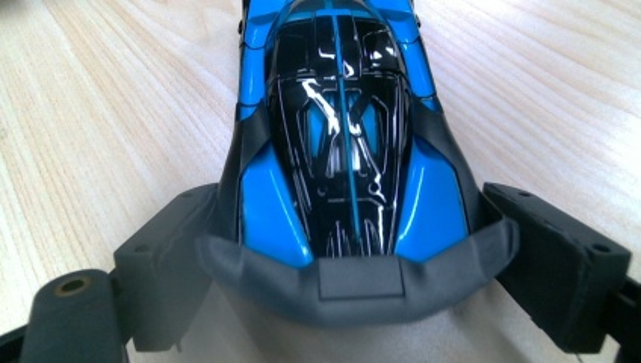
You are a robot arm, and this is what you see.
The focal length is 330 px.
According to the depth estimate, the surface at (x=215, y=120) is 128mm from the camera.
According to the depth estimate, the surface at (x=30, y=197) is 113mm from the camera.
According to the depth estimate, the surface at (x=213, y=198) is 82mm from the camera.
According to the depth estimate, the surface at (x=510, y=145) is 120mm from the camera.
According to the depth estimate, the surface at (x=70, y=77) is 141mm from the camera.
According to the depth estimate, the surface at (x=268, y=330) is 92mm from the camera.
